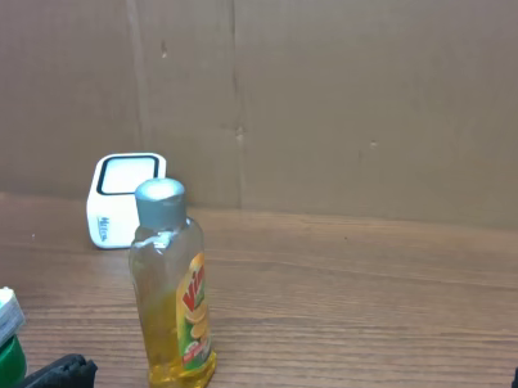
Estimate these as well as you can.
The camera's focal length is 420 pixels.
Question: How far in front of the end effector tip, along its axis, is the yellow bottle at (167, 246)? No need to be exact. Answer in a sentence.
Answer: Projected onto the approach axis, the distance from the fingertips to the yellow bottle comes to 168 mm.

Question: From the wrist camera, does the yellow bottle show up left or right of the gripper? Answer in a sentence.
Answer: The yellow bottle lies to the gripper's left.

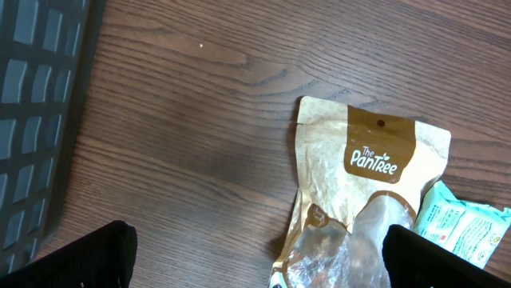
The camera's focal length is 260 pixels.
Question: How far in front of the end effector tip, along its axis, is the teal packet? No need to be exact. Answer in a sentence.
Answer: Projected onto the approach axis, the distance from the fingertips to the teal packet comes to 112 mm.

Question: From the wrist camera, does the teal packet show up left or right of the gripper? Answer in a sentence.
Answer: The teal packet lies to the gripper's right.

